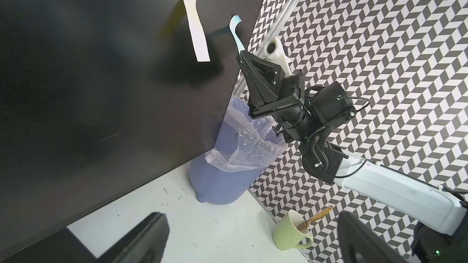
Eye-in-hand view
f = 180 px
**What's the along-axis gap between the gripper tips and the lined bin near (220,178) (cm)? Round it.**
30 cm along the approach axis.

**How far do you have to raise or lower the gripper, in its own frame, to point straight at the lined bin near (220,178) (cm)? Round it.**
Go 29 cm down.

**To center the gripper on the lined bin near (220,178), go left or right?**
From what I can see, left.

